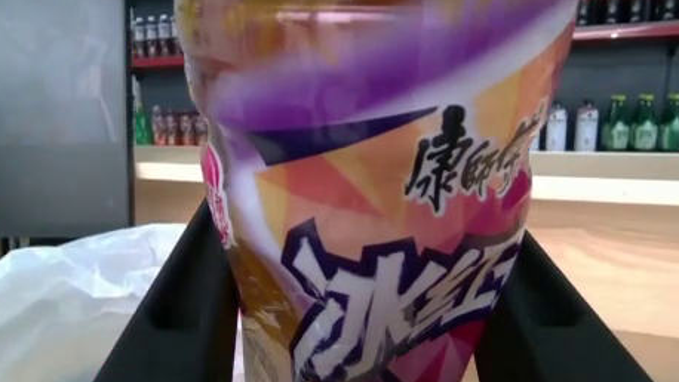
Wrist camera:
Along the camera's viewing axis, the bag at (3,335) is 12.5 inches out.
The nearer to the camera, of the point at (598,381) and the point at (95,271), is the point at (598,381).
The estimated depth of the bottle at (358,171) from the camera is 2.6 inches.
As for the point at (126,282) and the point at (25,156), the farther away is the point at (25,156).
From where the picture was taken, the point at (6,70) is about 21.5 inches away.
